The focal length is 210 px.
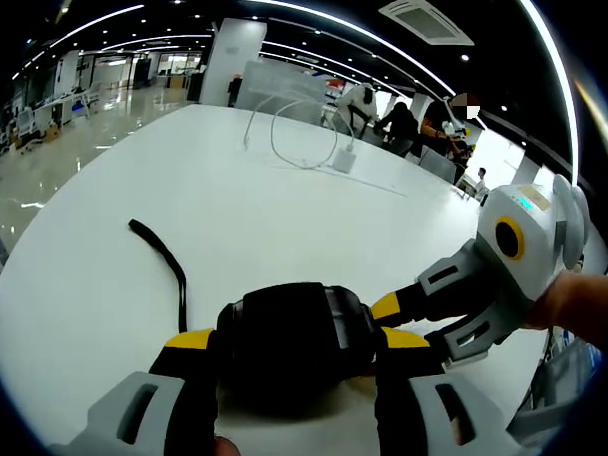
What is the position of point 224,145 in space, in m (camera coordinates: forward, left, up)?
(0.431, 0.180, 0.188)

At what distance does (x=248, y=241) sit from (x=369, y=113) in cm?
281.1

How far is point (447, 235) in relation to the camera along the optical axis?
44.6cm

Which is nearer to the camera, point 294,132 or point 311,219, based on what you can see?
point 311,219

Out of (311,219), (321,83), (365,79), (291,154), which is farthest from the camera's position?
(365,79)

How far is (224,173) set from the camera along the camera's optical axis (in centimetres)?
32.8

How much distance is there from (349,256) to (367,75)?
7013 mm

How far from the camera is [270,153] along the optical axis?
0.461m

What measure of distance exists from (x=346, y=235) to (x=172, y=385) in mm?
272

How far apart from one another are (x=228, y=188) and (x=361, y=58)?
6.455 m

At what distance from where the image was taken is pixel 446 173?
134.3cm

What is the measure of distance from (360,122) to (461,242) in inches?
98.64

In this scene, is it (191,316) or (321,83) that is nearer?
(191,316)

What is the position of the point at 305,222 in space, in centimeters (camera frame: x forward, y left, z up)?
(28.8, -0.2, 0.8)

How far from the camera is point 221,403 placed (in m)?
0.095

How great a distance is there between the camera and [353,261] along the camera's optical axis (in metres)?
0.254

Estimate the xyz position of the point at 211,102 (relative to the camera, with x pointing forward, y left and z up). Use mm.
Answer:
(4005, 2168, 2966)

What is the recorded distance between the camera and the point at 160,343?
111mm

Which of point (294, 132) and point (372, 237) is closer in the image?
point (372, 237)

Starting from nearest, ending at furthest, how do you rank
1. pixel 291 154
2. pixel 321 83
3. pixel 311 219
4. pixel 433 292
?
pixel 433 292
pixel 311 219
pixel 291 154
pixel 321 83

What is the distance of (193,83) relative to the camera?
3.821 meters

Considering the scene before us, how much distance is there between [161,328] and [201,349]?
0.261 ft

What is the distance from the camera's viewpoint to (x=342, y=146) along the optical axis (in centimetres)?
77.5
